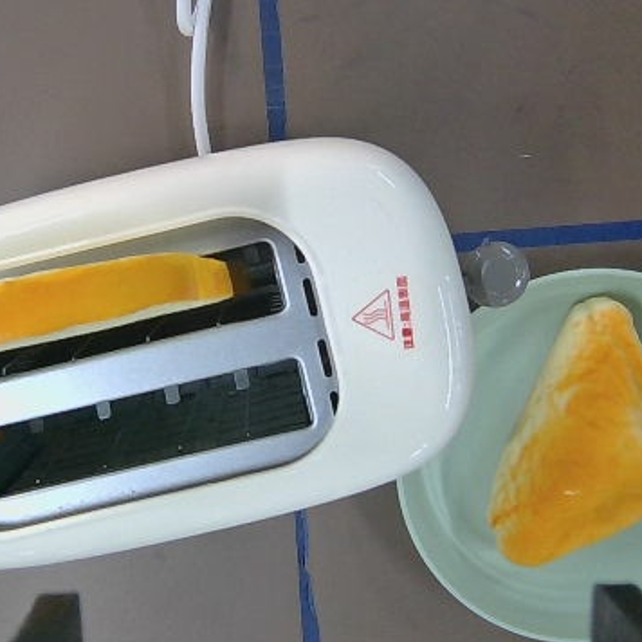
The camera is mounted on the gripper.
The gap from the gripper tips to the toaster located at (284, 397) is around 17 centimeters.
